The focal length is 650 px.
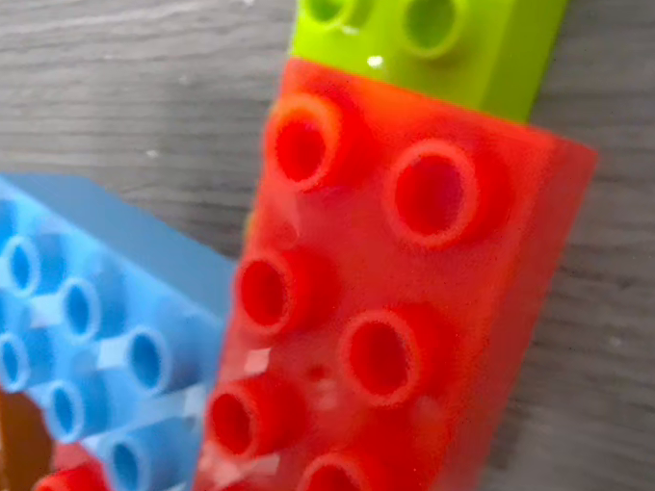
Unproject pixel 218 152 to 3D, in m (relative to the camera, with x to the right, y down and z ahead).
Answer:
(-0.022, -0.017, 0.134)

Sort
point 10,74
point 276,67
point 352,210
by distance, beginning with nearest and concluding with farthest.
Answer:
1. point 352,210
2. point 276,67
3. point 10,74

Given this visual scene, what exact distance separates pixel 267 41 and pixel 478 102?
57 mm

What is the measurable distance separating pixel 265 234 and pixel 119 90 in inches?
3.37

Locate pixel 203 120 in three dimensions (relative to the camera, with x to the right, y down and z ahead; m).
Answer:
(-0.026, -0.023, 0.135)

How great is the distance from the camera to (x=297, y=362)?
7.9 centimetres

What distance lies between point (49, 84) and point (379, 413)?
0.129m

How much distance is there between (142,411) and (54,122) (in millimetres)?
92

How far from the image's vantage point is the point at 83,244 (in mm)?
106

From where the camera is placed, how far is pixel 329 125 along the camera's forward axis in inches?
2.80

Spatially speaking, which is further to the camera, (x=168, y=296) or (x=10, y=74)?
(x=10, y=74)

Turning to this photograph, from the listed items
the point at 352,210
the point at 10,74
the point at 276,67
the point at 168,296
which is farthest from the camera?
the point at 10,74

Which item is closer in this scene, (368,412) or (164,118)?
(368,412)

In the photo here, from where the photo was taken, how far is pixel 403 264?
0.234 feet

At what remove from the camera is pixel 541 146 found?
6.5 cm

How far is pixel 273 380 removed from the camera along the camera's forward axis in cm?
7.9

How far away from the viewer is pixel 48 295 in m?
0.108

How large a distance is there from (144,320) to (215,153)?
0.046 meters

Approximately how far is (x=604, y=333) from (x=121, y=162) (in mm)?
109

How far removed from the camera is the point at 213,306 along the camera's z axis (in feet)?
0.308

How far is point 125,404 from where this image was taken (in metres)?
0.100

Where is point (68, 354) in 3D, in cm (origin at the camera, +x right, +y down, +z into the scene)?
(-4.3, 1.7, 10.7)
